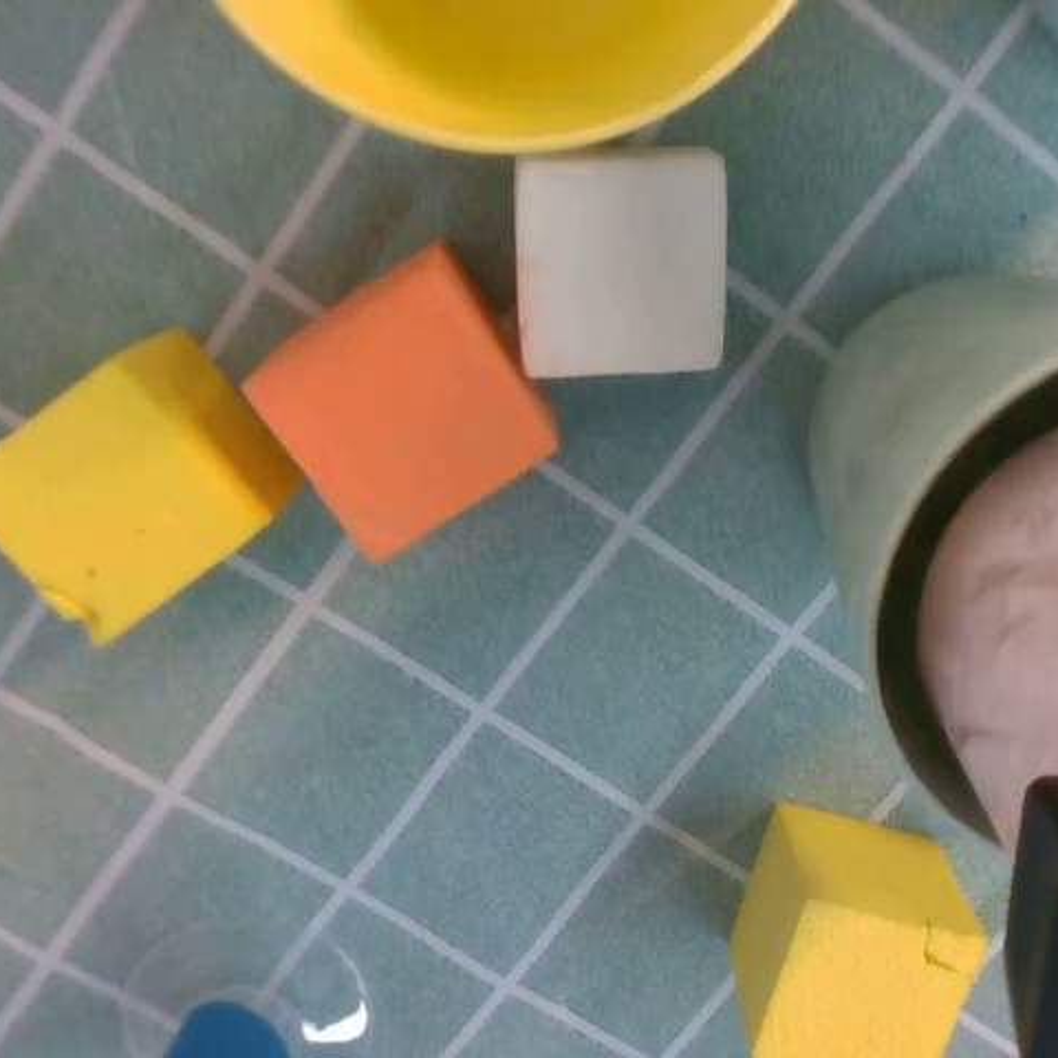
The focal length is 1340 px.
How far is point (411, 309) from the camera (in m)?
0.203
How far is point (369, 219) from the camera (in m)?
0.234
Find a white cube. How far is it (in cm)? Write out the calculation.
Location: (620, 261)
Endpoints: (517, 264), (727, 258)
Apparent size = √((727 - 517)² + (264 - 258)²) = 210 px
Actual size ≈ 3.3 cm
Distance from the camera = focal length × actual size / apparent size = 1340 × 3.3 / 210 = 21.1 cm
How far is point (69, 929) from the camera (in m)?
0.272
